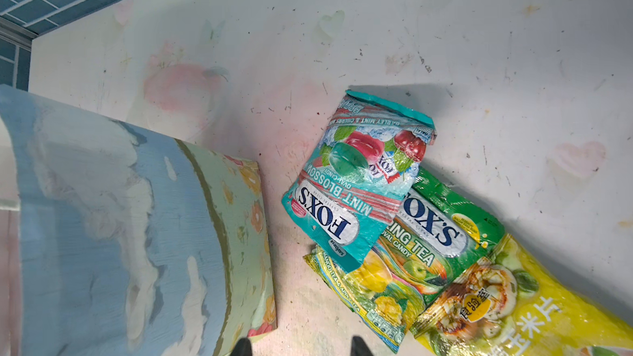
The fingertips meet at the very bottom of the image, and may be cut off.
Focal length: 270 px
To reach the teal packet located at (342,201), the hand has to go right.
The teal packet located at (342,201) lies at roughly 0.287 metres from the camera.
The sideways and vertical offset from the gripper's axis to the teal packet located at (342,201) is 0.050 metres right and 0.048 metres down.
